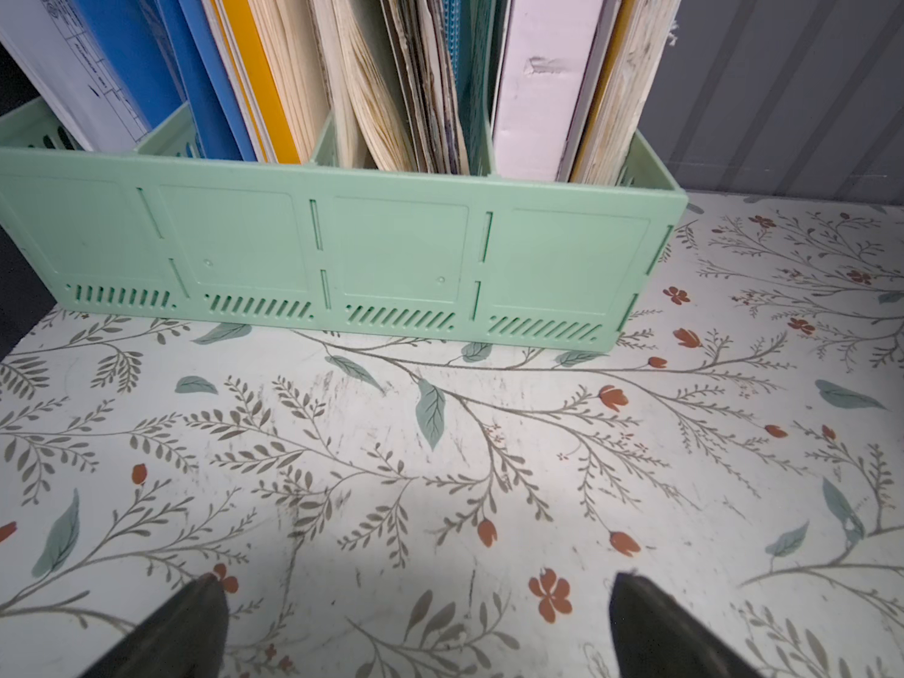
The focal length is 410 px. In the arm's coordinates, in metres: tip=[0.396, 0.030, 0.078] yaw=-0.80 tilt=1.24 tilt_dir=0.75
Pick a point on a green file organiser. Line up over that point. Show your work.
Green file organiser: at (314, 253)
Spot straight below the gripper: (405, 662)
Error right in the picture: about -0.048 m
Error up in the picture: about 0.153 m
Picture right, in the arm's axes = (cos(yaw), sin(yaw)) = (cos(-0.80), sin(-0.80)) = (0.697, -0.717)
Picture up, in the arm's axes = (-sin(yaw), cos(yaw)) = (0.717, 0.697)
Move = error right * picture right + error up * picture up = -0.048 * (0.697, -0.717) + 0.153 * (0.717, 0.697) = (0.076, 0.141) m
New position = tip + move = (0.396, 0.030) + (0.076, 0.141) = (0.472, 0.171) m
Distance to move = sqrt(0.076^2 + 0.141^2) = 0.160 m
Lined up before the move (within 0.02 m)? 0.160 >= 0.02, so no
